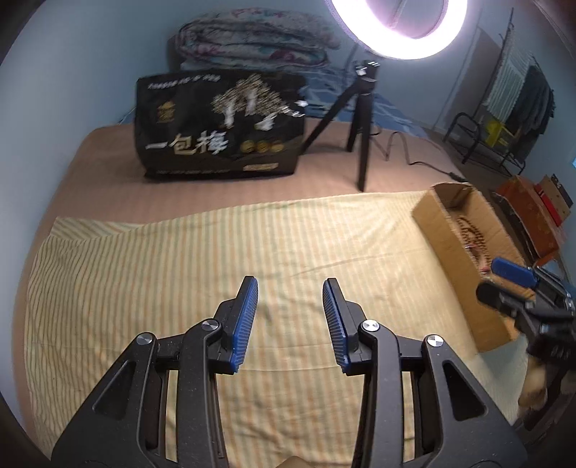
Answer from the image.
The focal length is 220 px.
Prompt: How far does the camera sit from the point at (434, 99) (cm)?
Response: 143.2 cm

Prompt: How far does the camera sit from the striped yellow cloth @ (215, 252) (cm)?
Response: 22.7 cm

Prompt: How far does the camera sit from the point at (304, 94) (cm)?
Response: 26.0 cm

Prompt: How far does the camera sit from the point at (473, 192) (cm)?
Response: 31.1 cm

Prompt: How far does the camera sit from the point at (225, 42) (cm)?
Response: 67.5 cm

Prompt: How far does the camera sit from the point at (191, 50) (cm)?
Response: 64.9 cm

